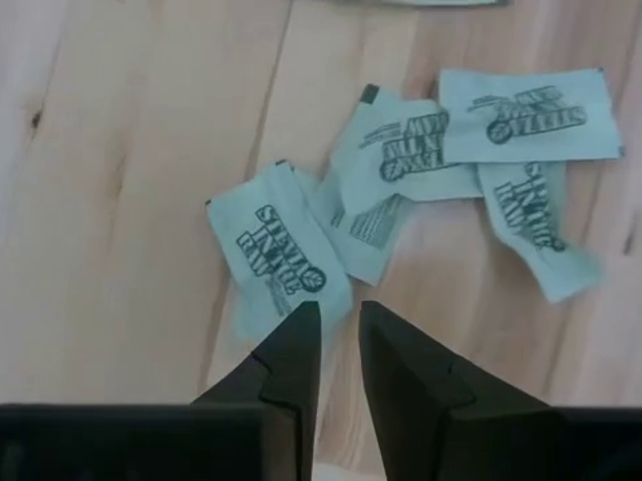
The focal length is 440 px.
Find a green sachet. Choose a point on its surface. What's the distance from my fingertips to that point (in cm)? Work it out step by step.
Where the fingertips would meet: at (340, 317), depth ≈ 10.9 cm
Green sachet: at (524, 186), depth ≈ 15.0 cm
Ahead = object depth - fingertip depth = 15.0 - 10.9 = 4.1 cm
Right of the fingertips ≈ 6.8 cm
Down from the fingertips ≈ -3.8 cm
Distance = √(ahead² + right² + down²) = √(4.1² + 6.8² + (-3.8)²) = 8.8 cm
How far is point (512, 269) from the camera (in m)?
0.15
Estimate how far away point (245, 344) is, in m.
0.15
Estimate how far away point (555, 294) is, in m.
0.14
